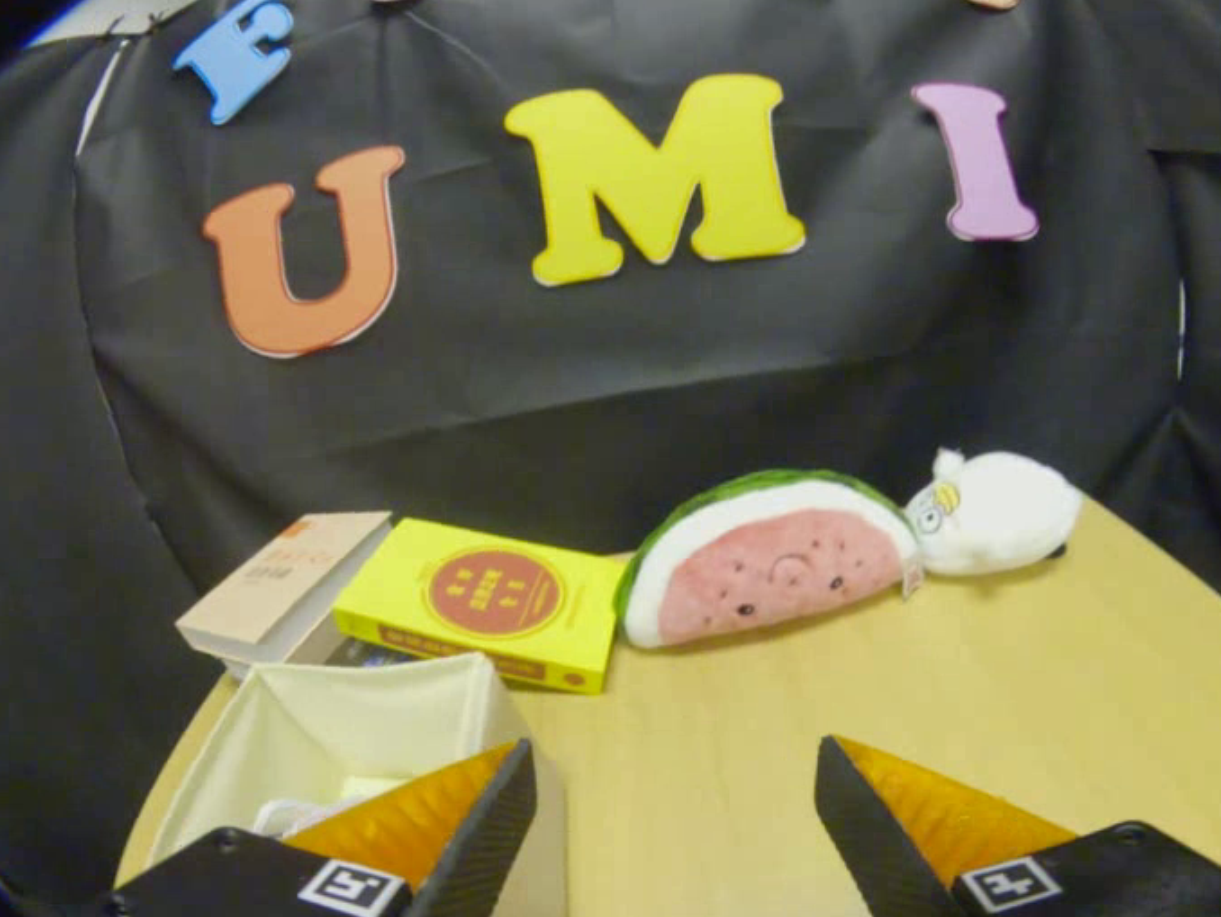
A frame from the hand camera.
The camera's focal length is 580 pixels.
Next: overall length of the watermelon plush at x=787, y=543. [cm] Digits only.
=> 28
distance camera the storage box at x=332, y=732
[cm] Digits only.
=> 33
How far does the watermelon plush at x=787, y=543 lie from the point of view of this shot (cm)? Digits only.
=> 51
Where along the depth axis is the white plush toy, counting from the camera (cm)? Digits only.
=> 52
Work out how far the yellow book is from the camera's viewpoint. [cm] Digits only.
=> 51
